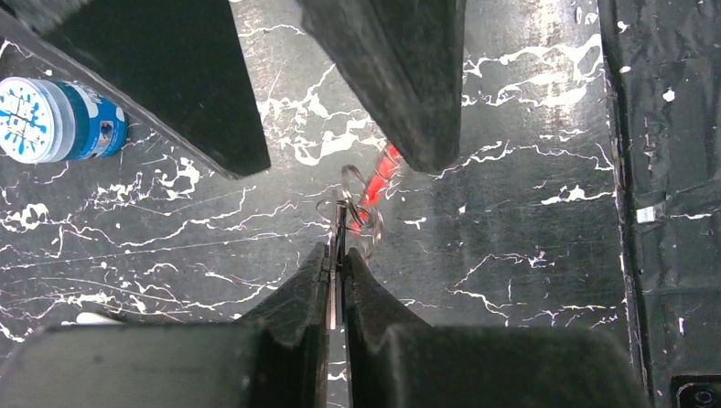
### Give me the range from the camera to point (698, 13).
Approximately 0.235 m.

### Calculate the distance from point (452, 33) to point (701, 199).
About 0.272 m, straight-line.

### Please report the distance between the lens and point (167, 43).
Looks like 0.086 m.

### What's the z-distance of point (674, 113) from the camera?
Estimated at 0.248 m.

### I need to know if point (707, 207) is closer than 0.19 m to the camera.
No.

